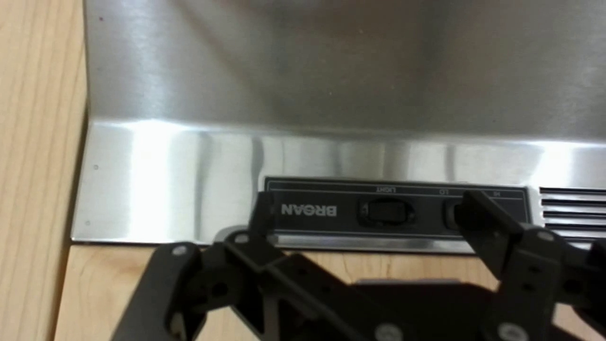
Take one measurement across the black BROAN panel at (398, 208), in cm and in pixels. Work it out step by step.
Actual size: about 2.9 cm
Opposite edges: (397, 236), (399, 183)
Size in pixels = sqrt((399 - 397)^2 + (236 - 183)^2) = 53 px
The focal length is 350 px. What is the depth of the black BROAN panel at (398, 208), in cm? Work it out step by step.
Depth = focal length * actual size / size in pixels = 350 * 2.9 / 53 = 19.2 cm
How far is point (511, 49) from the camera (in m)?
0.147
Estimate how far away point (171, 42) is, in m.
0.147
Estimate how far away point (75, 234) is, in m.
0.177
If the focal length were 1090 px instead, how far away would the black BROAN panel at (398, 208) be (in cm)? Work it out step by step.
Depth = focal length * actual size / size in pixels = 1090 * 2.9 / 53 = 59.6 cm
